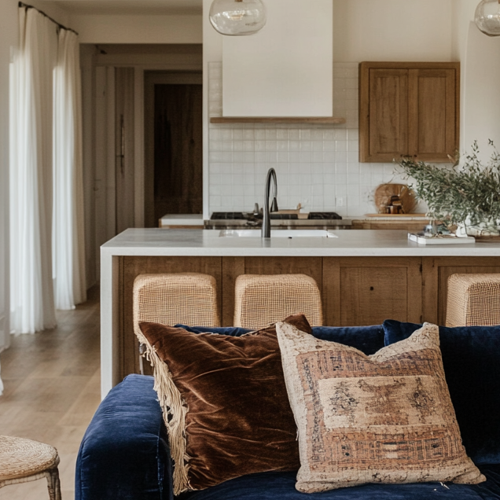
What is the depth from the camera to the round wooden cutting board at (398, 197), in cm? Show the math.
Edges: (374, 198), (416, 198)
Physical size across the line of sight ≈ 36.3 cm
Size in pixels = 416 - 374 = 42 px
Focal length ≈ 860 px
Distance = focal length * physical size / size in pixels = 860 * 36.3 / 42 = 743.3 cm
